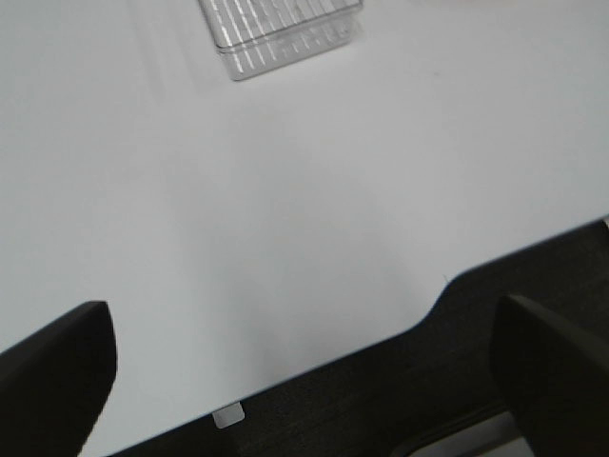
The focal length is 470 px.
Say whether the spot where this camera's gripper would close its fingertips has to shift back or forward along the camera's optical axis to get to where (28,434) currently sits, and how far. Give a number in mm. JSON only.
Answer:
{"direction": "back", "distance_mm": 36}

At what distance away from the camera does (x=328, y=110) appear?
16.27 inches

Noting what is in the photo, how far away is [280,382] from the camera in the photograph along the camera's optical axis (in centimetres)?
32.7

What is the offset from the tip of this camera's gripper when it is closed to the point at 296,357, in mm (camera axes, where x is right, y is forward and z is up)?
(-4, 211, -74)

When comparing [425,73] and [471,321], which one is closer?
[425,73]

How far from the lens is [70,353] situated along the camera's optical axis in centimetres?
9.9

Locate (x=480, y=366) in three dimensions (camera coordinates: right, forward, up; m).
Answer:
(0.384, 1.024, -0.343)

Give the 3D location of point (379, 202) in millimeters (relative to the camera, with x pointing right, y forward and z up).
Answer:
(61, 376, 4)

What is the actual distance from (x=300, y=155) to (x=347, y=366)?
2.470ft

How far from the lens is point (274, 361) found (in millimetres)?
332

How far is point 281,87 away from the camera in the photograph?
426 mm

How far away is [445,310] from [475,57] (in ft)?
2.497

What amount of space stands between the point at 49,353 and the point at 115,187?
32.3 centimetres

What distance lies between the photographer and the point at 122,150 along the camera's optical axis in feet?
1.336

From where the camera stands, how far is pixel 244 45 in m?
0.393

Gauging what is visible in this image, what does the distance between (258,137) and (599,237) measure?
3.413ft

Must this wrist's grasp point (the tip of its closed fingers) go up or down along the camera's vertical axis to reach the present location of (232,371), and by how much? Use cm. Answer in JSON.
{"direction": "down", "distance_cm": 8.3}

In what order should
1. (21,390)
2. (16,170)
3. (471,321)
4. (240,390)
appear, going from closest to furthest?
(21,390) → (240,390) → (16,170) → (471,321)

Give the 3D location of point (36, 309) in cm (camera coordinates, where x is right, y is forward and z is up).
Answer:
(-20.0, 35.6, -7.7)

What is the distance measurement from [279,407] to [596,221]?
810mm

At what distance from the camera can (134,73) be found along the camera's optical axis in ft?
1.440

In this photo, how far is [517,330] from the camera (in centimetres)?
10.9

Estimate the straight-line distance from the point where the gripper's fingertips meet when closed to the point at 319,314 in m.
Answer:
0.227

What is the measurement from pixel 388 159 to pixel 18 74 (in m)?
0.352

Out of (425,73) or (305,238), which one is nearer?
(305,238)

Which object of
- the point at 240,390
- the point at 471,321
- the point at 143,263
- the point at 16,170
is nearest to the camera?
the point at 240,390
